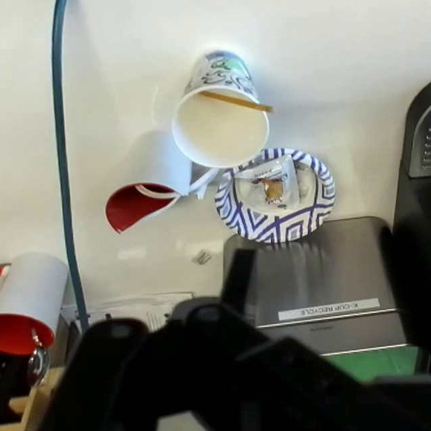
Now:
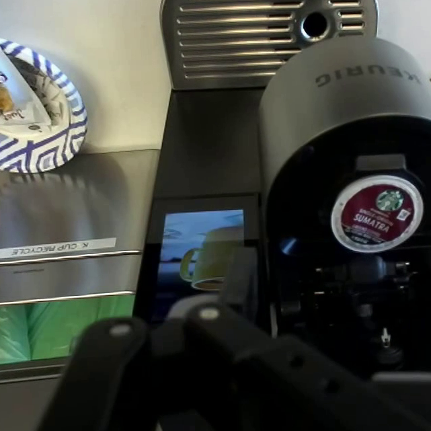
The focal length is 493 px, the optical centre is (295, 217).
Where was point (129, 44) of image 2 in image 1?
[372, 141]
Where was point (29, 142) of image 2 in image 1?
[276, 217]
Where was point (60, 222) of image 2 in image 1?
[324, 286]
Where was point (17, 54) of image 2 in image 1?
[301, 160]
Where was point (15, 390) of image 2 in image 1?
hidden
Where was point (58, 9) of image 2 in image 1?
[326, 121]
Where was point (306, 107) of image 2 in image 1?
out of view
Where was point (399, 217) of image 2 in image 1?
out of view
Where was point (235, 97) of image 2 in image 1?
out of view
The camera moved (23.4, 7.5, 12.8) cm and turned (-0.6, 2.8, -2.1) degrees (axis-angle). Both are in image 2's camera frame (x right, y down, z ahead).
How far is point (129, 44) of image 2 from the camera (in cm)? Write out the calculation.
Match in image 1: (372, 141)
Lens distortion: small
Without the rotation = (372, 141) rotated by (0.6, -2.8, 2.1) degrees = (350, 139)
Parallax in x = 350 − 129 = 221 px
Pixels from centre = 350 − 295 = 55 px
Depth = (focal length × move right − pixels from centre × move ahead) / parallax = (493 × 23.4 − 55 × 12.8) / 221 = (11536.2 − 704) / 221 = 10832.2 / 221 = 49.0 cm
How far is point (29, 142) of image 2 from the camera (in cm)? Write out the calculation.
Match in image 1: (276, 217)
Lens distortion: small
Without the rotation = (276, 217) rotated by (0.6, -2.8, 2.1) degrees = (252, 211)
Parallax in x = 252 − 29 = 223 px
Pixels from centre = 252 − 295 = -43 px
Depth = (focal length × move right − pixels from centre × move ahead) / parallax = (493 × 23.4 − (-43) × 12.8) / 223 = (11536.2 − (-550.4)) / 223 = 12086.6 / 223 = 54.2 cm
